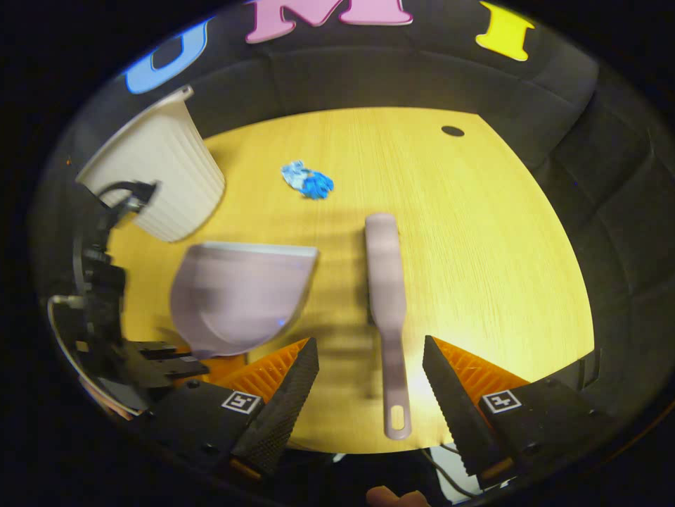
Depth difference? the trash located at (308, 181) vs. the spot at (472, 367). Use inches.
8.5 in

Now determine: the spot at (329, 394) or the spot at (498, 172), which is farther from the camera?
The spot at (498, 172)

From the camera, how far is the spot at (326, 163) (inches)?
13.9 in

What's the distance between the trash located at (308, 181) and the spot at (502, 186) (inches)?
12.2 in

